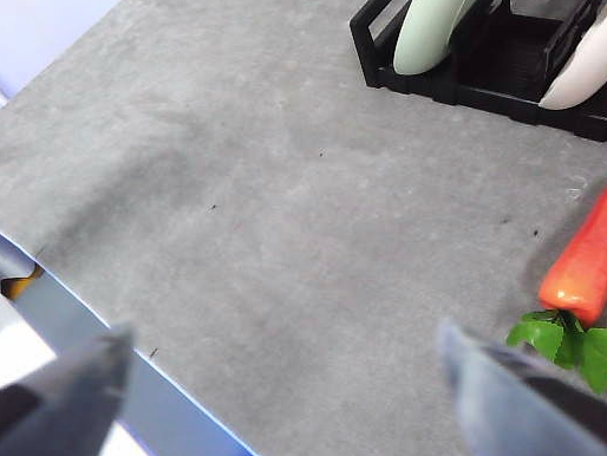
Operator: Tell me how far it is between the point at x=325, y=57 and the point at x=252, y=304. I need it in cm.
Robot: Approximately 31.8 cm.
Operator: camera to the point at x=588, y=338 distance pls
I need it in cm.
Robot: Approximately 32.8 cm.
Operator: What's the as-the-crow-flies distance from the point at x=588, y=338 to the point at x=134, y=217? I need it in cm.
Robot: Approximately 43.8 cm.
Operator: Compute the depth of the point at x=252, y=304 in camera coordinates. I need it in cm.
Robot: Approximately 45.9 cm.
